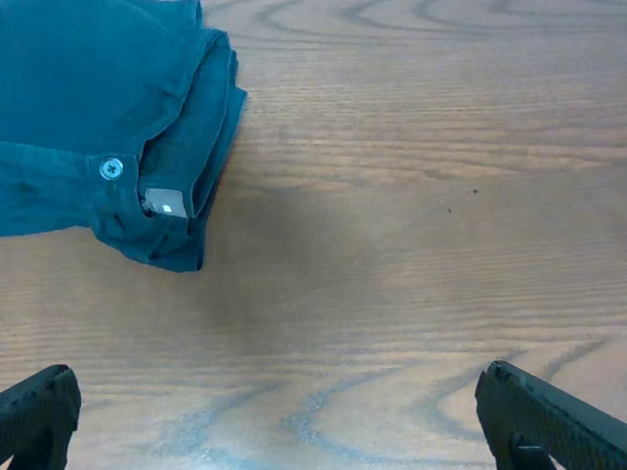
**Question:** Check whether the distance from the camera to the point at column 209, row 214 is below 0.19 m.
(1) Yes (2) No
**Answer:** 2

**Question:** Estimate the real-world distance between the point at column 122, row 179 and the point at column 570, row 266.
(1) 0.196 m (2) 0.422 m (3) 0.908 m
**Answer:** 2

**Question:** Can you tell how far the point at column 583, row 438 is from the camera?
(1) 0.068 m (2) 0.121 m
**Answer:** 1

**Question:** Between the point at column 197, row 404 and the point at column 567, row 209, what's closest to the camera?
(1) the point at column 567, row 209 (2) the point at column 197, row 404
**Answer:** 2

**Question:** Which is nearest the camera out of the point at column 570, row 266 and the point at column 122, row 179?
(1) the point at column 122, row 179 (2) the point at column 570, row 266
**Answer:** 1

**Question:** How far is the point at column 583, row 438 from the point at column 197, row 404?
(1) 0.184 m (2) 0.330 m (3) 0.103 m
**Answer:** 2

